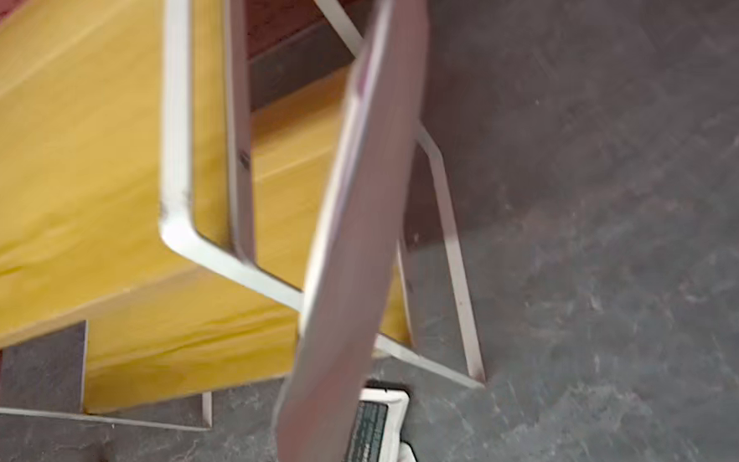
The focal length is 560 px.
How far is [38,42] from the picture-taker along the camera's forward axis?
11.39 inches

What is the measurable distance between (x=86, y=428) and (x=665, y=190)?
2.130ft

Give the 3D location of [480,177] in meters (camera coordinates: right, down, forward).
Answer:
(0.094, -0.044, 0.527)

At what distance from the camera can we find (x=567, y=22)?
1.765 ft

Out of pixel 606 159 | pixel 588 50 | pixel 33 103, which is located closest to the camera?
pixel 33 103

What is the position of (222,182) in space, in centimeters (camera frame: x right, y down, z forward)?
(-5.2, -1.6, 19.3)

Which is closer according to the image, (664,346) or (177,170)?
(177,170)

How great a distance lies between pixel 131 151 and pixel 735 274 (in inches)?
15.84

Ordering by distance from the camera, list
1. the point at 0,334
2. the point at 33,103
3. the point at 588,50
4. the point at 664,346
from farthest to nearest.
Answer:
the point at 588,50, the point at 664,346, the point at 33,103, the point at 0,334

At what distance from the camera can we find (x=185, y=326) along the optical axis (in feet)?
1.35

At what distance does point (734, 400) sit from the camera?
0.40 metres

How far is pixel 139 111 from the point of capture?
229 mm

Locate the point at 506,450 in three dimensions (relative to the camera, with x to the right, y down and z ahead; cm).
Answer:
(10.1, 15.8, 44.9)

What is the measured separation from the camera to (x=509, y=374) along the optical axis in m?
0.47

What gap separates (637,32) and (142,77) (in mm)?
425

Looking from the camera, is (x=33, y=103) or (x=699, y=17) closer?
(x=33, y=103)

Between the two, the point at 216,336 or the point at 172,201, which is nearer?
the point at 172,201

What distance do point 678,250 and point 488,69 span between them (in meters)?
0.22

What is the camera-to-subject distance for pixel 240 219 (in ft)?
0.62

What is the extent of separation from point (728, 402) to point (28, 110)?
1.503 ft

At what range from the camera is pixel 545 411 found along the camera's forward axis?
1.466 feet

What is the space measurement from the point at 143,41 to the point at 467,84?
14.74 inches

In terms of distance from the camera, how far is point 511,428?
0.45 meters
